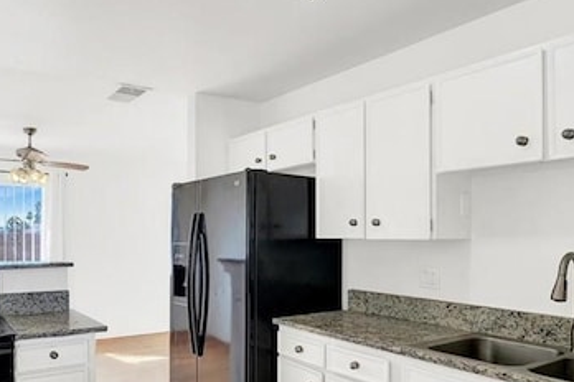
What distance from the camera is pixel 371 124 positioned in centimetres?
282

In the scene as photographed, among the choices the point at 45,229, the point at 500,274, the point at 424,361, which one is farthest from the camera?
the point at 45,229

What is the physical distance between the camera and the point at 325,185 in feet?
9.97

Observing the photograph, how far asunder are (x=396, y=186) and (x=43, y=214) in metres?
4.74

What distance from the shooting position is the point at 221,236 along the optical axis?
2939 millimetres

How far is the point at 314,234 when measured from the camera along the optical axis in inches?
122

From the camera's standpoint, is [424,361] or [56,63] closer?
[424,361]

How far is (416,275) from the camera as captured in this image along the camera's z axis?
2.89 meters

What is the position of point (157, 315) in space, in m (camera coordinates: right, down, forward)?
(-1.81, 1.74, 6.60)

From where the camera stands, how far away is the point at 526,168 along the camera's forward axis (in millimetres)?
2516

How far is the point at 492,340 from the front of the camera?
2459 millimetres

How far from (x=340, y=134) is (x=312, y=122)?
240mm

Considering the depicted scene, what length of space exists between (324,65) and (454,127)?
43.3 inches

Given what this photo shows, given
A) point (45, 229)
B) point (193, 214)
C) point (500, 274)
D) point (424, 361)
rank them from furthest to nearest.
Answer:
point (45, 229) > point (193, 214) > point (500, 274) > point (424, 361)

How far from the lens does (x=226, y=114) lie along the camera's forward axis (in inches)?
152

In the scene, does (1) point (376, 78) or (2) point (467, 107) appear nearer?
(2) point (467, 107)

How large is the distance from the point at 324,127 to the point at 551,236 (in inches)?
50.3

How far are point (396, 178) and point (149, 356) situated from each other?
3861 millimetres

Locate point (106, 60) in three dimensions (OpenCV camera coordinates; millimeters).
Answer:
(-1103, -796, 2947)

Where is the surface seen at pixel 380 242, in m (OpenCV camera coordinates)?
(0.53, 0.32, 3.08)

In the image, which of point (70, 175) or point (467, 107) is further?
point (70, 175)

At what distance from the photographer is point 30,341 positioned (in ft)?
7.21

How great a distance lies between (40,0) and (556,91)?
7.20 feet
